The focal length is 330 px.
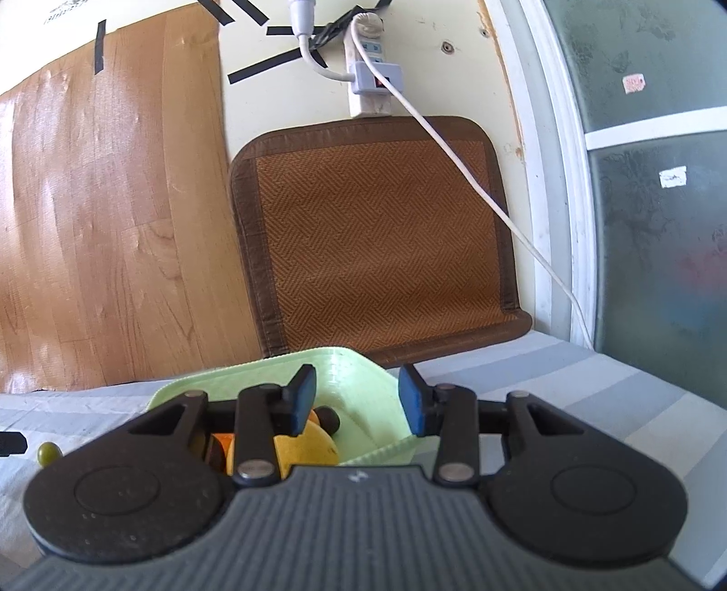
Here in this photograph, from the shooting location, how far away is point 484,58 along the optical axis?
0.43 m

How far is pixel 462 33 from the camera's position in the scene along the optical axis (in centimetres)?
42.0

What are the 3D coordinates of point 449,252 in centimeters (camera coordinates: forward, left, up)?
(45.4, -12.9, 5.5)

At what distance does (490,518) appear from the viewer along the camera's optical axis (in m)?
0.04

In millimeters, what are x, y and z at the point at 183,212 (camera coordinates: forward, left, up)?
(401, 227, 106)

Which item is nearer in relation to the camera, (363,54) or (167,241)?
(363,54)

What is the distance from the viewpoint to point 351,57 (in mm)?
366

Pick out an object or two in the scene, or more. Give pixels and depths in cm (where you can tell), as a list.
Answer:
- brown woven mat (376, 237): 43.5 cm
- basket (358, 382): 25.8 cm
- yellow fruit (314, 443): 15.6 cm
- glass door (658, 227)

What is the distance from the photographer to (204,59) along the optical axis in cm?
36.6

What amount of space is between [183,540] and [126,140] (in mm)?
514

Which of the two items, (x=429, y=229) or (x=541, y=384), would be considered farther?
(x=429, y=229)

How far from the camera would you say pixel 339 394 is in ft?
0.92

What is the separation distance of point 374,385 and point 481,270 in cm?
30.5

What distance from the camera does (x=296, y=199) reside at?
1.321ft

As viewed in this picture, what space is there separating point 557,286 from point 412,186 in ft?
0.90

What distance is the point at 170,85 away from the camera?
36.3 centimetres

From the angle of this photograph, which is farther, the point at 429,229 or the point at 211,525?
the point at 429,229

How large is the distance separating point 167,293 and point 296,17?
396 mm
